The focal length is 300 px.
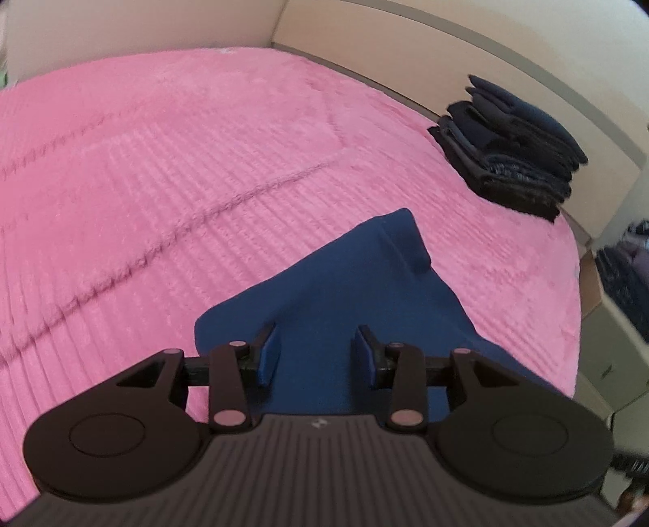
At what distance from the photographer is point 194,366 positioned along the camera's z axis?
3.53 inches

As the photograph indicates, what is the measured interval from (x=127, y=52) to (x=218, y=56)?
410 mm

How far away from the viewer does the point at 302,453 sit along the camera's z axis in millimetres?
51

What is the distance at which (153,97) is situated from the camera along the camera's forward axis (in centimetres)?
48.5

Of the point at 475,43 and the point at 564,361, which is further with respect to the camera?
the point at 475,43

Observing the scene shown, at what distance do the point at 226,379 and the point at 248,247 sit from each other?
0.700 ft

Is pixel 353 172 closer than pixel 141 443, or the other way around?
pixel 141 443

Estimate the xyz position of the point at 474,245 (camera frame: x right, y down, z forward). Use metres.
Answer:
(0.228, -0.021, 0.397)

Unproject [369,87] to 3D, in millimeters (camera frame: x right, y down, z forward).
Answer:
(182, -598, 919)

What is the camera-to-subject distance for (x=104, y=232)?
0.802ft

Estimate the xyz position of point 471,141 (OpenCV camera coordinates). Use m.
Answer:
(0.337, -0.260, 0.563)

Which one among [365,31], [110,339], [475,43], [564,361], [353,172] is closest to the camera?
[110,339]

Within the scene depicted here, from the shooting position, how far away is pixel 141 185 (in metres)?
0.303

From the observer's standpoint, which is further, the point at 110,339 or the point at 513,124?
the point at 513,124

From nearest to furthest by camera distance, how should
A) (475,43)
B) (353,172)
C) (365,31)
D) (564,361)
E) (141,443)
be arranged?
1. (141,443)
2. (564,361)
3. (353,172)
4. (475,43)
5. (365,31)

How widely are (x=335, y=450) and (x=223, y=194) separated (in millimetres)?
310

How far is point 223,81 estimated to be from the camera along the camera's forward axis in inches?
24.49

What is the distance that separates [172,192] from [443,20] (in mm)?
1034

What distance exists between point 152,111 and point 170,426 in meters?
0.557

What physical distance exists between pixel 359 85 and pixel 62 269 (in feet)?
3.271

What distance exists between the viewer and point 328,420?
6.1 cm

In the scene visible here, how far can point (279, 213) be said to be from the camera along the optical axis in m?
0.328

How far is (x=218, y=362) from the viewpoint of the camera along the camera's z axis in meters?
0.088
